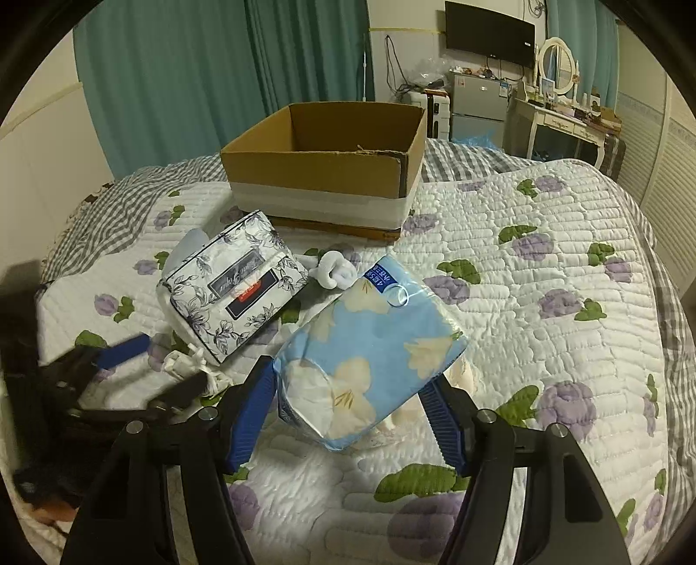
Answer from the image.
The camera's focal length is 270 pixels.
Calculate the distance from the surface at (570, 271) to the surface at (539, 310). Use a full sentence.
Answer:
Between the surface at (570, 271) and the surface at (539, 310), the distance is 6.7 centimetres.
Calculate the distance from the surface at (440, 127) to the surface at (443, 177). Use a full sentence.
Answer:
Between the surface at (440, 127) and the surface at (443, 177), the distance is 142.2 centimetres.
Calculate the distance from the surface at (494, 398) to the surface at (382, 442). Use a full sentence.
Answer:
Between the surface at (494, 398) and the surface at (382, 442), the distance is 7.8 centimetres.
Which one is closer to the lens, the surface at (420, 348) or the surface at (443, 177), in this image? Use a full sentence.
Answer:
Measured from the camera, the closer of the surface at (420, 348) and the surface at (443, 177) is the surface at (420, 348).
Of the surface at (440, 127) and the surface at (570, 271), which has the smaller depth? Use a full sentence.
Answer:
From the camera's viewpoint, the closer of the surface at (440, 127) and the surface at (570, 271) is the surface at (570, 271).
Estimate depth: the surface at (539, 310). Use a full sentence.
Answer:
From the viewpoint of this photo, the surface at (539, 310) is 18.6 centimetres away.
